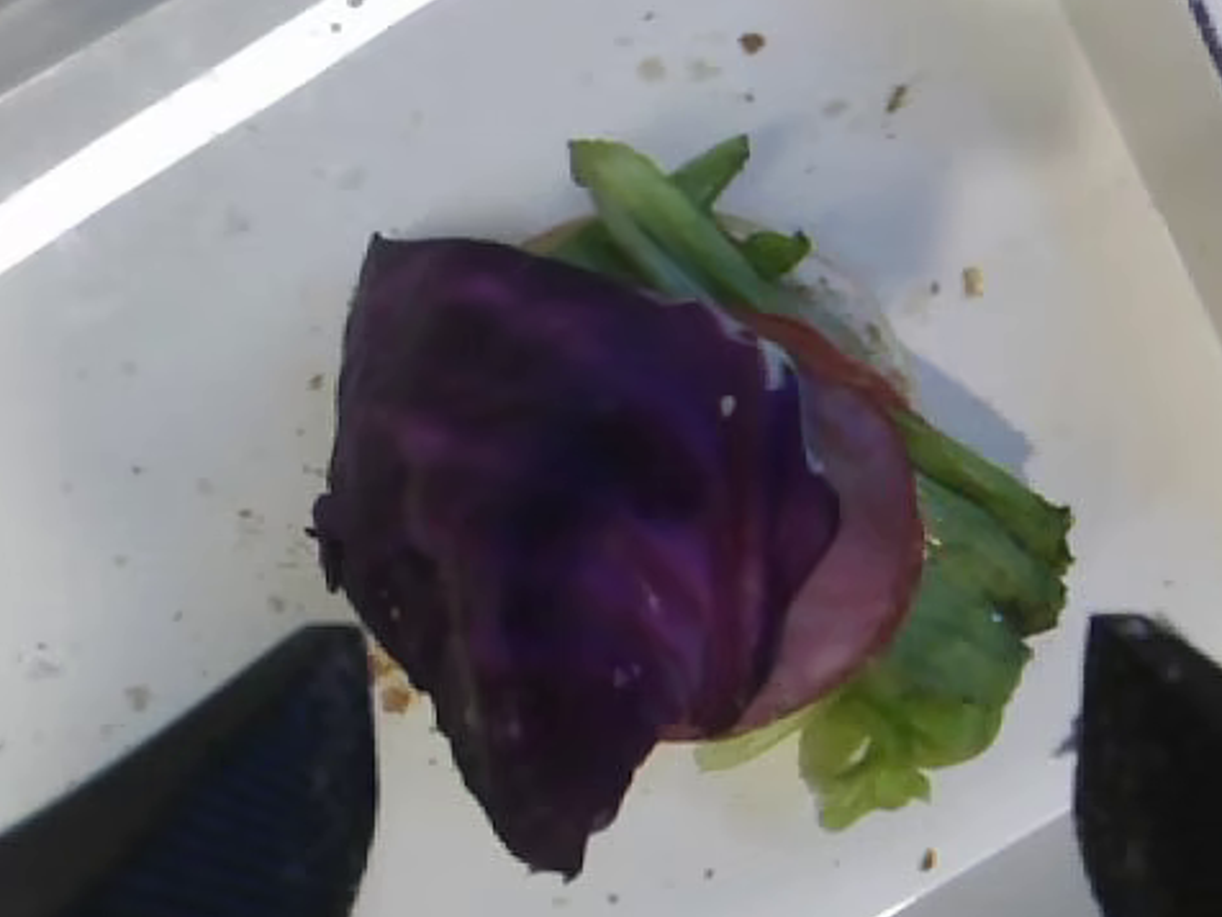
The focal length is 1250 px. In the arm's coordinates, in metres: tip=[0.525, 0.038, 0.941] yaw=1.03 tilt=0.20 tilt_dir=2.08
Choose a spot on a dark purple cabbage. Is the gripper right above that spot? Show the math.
Dark purple cabbage: pixel (560, 504)
Spot straight below the gripper: (686, 558)
Error right in the picture ≈ -0.017 m
Error up in the picture ≈ 0.009 m
Picture right, in the arm's axes = (cos(yaw), sin(yaw)) = (cos(1.03), sin(1.03)) = (0.515, 0.857)
Picture up, in the arm's axes = (-sin(yaw), cos(yaw)) = (-0.857, 0.515)
Move = error right × picture right + error up × picture up = -0.017 × (0.515, 0.857) + 0.009 × (-0.857, 0.515) = (-0.016, -0.010) m
Target = tip + move = (0.525, 0.038) + (-0.016, -0.010) = (0.509, 0.028) m
Distance to move = √((-0.016)² + (-0.010)²) = 0.019 m
Lined up (within 0.02 m)? 0.019 < 0.02, so yes
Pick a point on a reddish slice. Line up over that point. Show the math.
Reddish slice: pixel (869, 545)
Spot straight below the gripper: (686, 558)
Error right in the picture ≈ 0.026 m
Error up in the picture ≈ -0.001 m
Picture right, in the arm's axes = (cos(yaw), sin(yaw)) = (cos(1.03), sin(1.03)) = (0.515, 0.857)
Picture up, in the arm's axes = (-sin(yaw), cos(yaw)) = (-0.857, 0.515)
Move = error right × picture right + error up × picture up = 0.026 × (0.515, 0.857) + (-0.001) × (-0.857, 0.515) = (0.014, 0.022) m
Target = tip + move = (0.525, 0.038) + (0.014, 0.022) = (0.539, 0.060) m
Distance to move = √(0.014² + 0.022²) = 0.026 m
Lined up before moving (within 0.02 m)? 0.026 ≥ 0.02, so no
